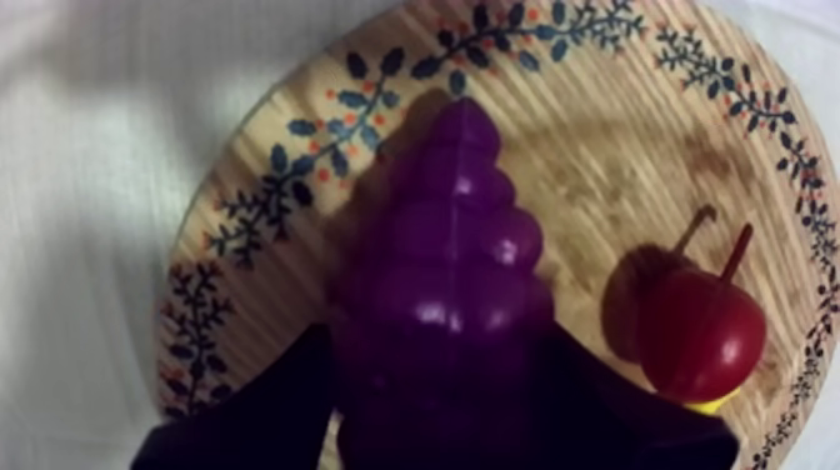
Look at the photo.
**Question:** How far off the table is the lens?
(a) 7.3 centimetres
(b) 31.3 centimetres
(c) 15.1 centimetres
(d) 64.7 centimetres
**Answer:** c

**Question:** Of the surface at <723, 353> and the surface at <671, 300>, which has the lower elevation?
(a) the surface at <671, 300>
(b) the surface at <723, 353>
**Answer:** a

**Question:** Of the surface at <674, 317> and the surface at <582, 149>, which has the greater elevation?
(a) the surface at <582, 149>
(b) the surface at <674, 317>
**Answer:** b

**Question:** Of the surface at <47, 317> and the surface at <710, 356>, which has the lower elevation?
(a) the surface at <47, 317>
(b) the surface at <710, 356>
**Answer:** a

